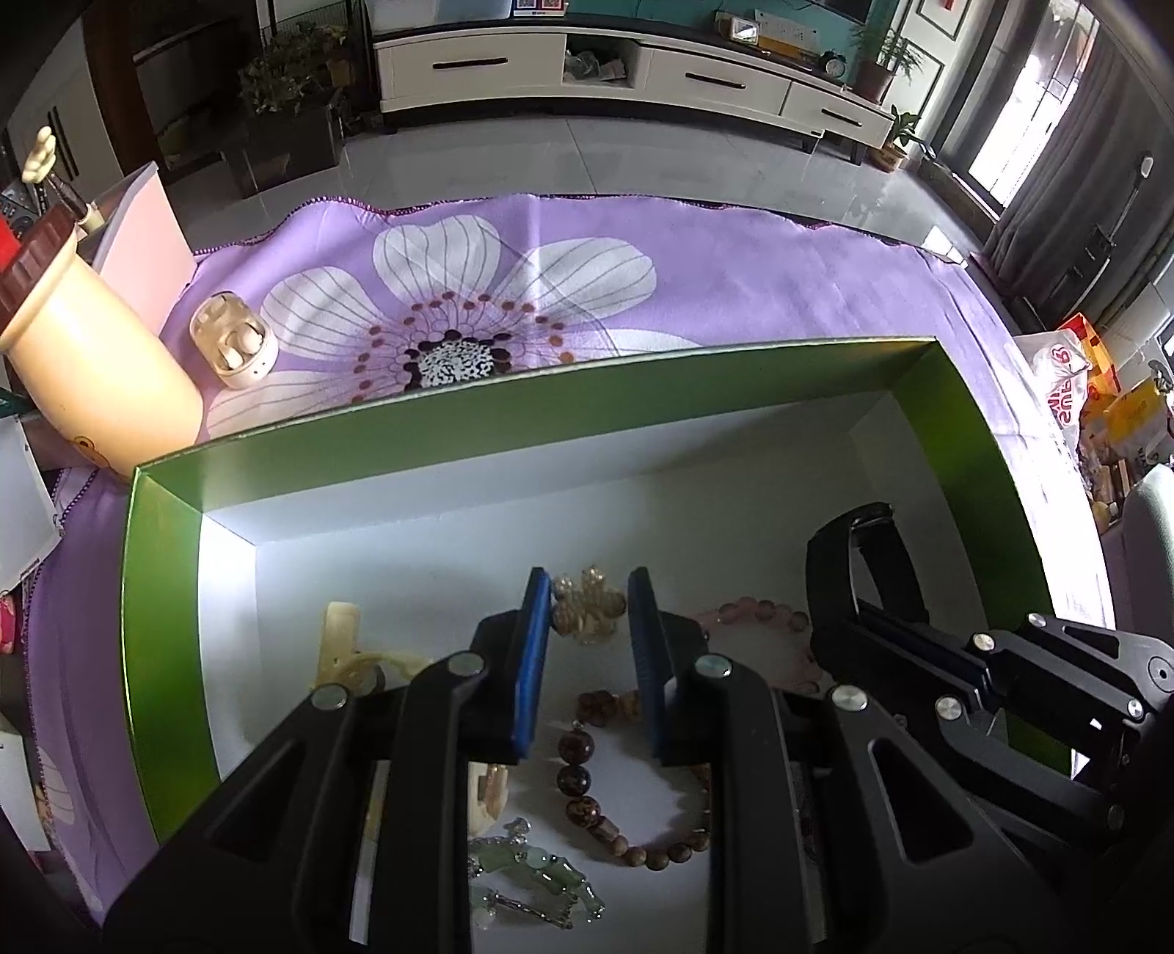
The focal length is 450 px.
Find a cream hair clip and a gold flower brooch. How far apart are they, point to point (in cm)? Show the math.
Cream hair clip: pixel (342, 639), depth ≈ 11.1 cm
Gold flower brooch: pixel (588, 606), depth ≈ 12.2 cm
Difference in the image plane ≈ 7.3 cm
Depth difference = 12.2 − 11.1 = 1.1 cm
Straight-line distance = √(difference in the image plane² + depth difference²) = √(7.3² + 1.1²) = 7.4 cm
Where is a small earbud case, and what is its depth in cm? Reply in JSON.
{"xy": [233, 351], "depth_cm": 16.4}
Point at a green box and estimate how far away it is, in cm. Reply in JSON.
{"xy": [529, 434], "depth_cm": 12.3}
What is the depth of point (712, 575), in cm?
15.7
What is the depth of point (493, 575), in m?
0.149
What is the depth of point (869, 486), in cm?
18.1
